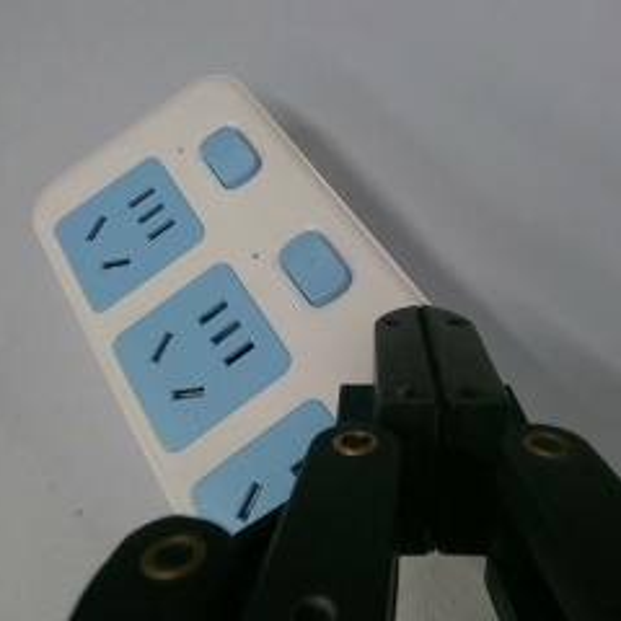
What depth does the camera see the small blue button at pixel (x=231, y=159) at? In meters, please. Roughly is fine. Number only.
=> 0.14
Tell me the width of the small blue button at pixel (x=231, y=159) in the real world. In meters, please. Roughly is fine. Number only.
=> 0.01
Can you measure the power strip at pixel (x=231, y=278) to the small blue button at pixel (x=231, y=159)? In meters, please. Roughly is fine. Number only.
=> 0.03
